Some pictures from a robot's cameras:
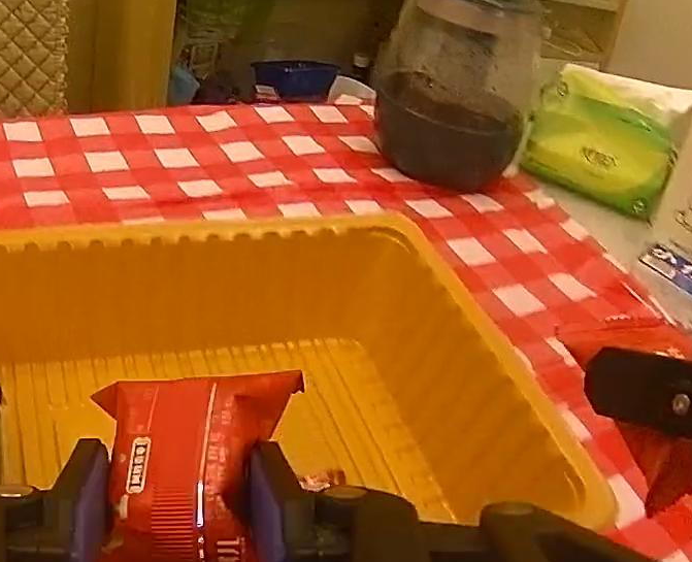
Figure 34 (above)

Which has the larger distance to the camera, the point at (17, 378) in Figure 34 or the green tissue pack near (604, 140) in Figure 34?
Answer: The green tissue pack near (604, 140) in Figure 34 is more distant.
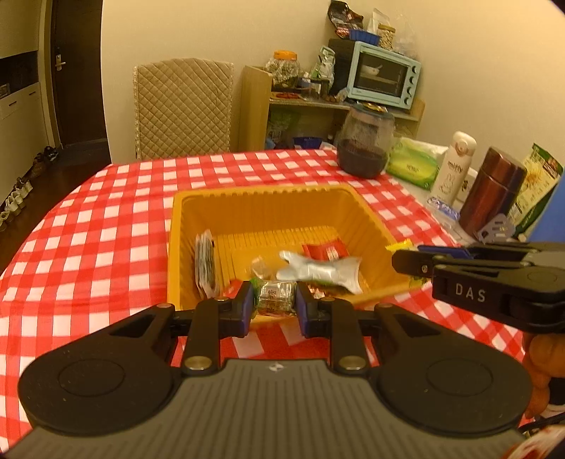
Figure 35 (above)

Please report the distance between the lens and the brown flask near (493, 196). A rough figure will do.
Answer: Roughly 16 inches from the viewpoint.
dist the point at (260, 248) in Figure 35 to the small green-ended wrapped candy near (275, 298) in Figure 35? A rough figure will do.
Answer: Around 9 inches.
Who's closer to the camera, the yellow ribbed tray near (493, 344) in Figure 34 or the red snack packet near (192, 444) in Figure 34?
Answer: The red snack packet, it seems.
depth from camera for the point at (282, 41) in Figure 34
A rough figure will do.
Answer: I'd estimate 59 inches.
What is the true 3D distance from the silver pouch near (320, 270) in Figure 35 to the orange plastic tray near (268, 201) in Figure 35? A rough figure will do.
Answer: My estimate is 5 inches.
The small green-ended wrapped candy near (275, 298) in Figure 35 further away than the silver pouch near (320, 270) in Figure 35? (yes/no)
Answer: no
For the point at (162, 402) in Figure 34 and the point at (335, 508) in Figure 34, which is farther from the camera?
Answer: The more distant is the point at (162, 402) in Figure 34.
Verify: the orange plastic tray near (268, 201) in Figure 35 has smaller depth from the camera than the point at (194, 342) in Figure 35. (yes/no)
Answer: no
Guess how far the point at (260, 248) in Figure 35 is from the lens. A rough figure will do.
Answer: About 15 inches from the camera.
